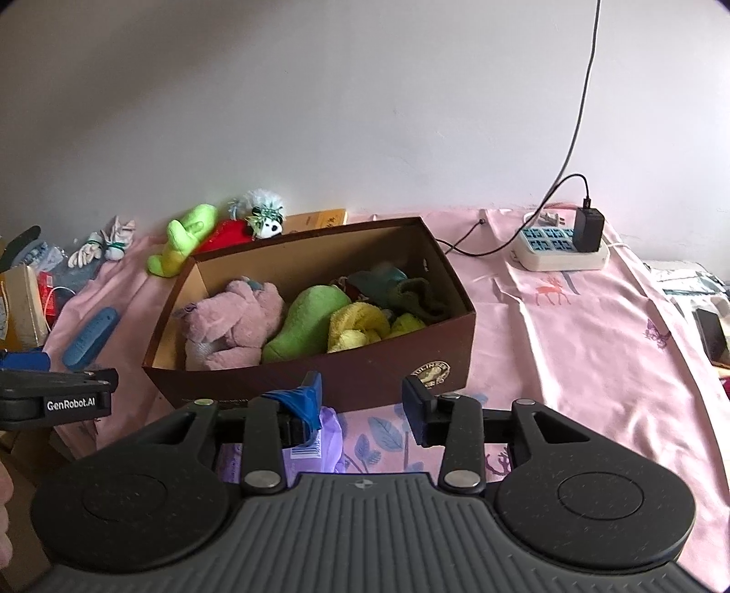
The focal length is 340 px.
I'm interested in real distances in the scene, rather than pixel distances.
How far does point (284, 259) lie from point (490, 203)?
45.9 centimetres

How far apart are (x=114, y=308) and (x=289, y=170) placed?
443 mm

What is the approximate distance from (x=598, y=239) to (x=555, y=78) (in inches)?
13.29

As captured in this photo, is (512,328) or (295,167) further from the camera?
(295,167)

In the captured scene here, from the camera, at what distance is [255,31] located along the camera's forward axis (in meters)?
0.464

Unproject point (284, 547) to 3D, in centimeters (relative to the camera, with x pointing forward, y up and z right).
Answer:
(4.0, -3.7, -1.2)

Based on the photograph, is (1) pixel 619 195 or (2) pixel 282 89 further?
(1) pixel 619 195

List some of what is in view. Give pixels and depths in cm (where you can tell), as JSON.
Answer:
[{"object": "purple packet", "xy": [315, 449]}, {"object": "pink plush", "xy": [232, 319], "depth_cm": 30.5}, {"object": "yellow cloth", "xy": [358, 326]}, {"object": "green plush", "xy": [305, 322], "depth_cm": 36.5}]

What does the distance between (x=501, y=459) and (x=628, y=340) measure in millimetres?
260

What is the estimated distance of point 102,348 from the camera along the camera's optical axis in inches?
17.56

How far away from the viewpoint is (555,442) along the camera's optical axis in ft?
0.230

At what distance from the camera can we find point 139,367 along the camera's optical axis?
430mm

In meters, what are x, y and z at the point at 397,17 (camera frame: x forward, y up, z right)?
(0.449, 0.492, 0.056)

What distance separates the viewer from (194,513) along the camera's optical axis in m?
0.043

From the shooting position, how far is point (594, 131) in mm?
536

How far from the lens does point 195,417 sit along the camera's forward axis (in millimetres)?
76

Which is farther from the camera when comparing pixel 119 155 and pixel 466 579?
pixel 119 155

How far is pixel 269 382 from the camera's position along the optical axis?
273mm
